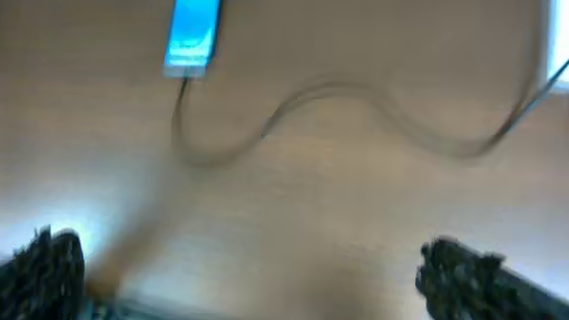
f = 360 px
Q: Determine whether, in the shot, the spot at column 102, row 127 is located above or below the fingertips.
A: above
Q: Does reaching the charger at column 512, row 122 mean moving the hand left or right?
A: right
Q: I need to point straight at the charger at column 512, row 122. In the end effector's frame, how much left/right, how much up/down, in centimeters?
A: 28 centimeters to the right / 9 centimeters down
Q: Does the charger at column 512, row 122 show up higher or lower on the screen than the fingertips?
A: higher
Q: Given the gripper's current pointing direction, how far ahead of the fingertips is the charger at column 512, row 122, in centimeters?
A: 28 centimeters
